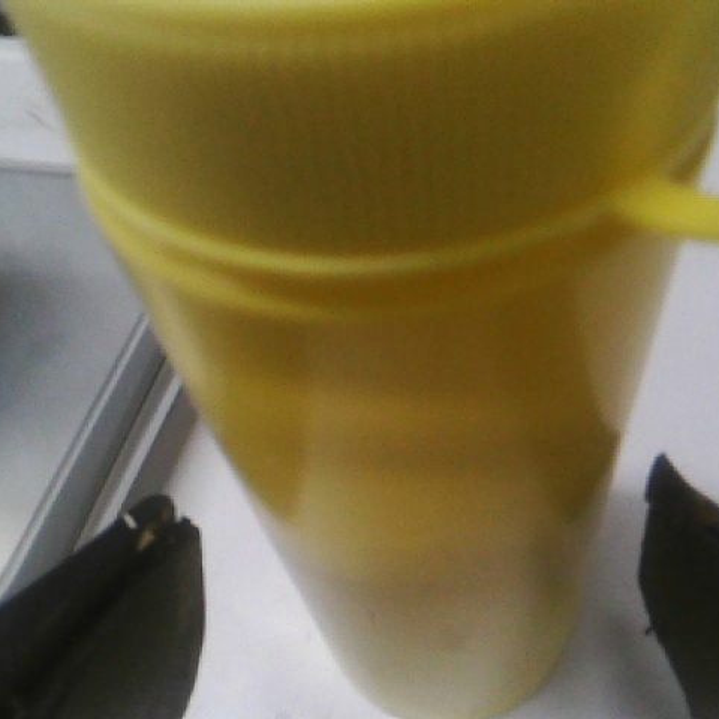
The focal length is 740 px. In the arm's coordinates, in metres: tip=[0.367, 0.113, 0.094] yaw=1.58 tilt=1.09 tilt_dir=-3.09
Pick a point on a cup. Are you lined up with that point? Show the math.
Cup: at (394, 220)
Going straight down, the gripper lands at: (420, 544)
Offset right in the image ≈ 0.003 m
Offset up in the image ≈ -0.005 m (as if seen from straight overhead; perspective puts the point's pixel above the landing spot)
Image right, in the arm's axes = (cos(yaw), sin(yaw)) = (cos(1.58), sin(1.58)) = (-0.009, 1.000)
Image up, in the arm's axes = (-sin(yaw), cos(yaw)) = (-1.000, -0.009)
Move = offset right × image right + offset up × image up = 0.003 × (-0.009, 1.000) + (-0.005) × (-1.000, -0.009) = (0.005, 0.003) m
New position = tip + move = (0.367, 0.113) + (0.005, 0.003) = (0.372, 0.116) m
Length of the move = √(0.005² + 0.003²) = 0.006 m
Lined up (within 0.02 m)? 0.006 < 0.02, so yes
